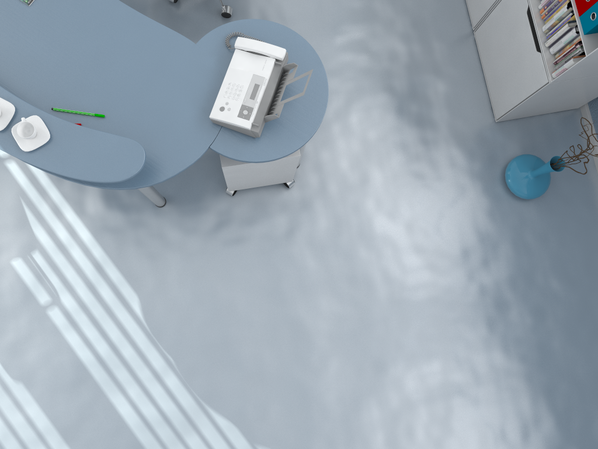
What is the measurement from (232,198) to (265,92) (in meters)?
0.90

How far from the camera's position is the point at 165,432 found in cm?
266

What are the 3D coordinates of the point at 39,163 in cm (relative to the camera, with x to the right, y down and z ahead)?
(-96, -22, 191)

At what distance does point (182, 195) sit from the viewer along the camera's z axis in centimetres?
283

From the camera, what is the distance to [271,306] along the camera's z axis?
110 inches

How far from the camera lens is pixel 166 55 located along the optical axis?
214 cm

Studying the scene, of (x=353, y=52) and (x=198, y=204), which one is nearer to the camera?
(x=198, y=204)

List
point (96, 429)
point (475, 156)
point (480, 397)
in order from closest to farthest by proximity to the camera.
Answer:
point (96, 429)
point (480, 397)
point (475, 156)

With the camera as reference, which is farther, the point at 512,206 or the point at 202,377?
the point at 512,206

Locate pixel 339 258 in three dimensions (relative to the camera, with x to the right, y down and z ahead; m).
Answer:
(0.22, 0.19, 2.85)

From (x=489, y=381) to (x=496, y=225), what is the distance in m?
0.86

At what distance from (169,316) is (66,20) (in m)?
1.49

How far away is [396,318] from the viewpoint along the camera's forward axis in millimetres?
2837

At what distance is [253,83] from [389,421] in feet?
6.15

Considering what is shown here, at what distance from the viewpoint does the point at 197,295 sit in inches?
109

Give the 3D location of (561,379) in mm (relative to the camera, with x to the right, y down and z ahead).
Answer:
(1452, 858, 2865)

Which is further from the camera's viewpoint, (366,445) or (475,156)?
(475,156)

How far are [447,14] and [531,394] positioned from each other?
2.24 metres

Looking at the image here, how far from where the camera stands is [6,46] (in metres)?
2.10

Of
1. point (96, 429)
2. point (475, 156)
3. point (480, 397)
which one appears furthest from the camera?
point (475, 156)

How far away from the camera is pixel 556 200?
3.00 metres

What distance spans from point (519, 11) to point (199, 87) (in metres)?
1.67

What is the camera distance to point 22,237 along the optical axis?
274 centimetres
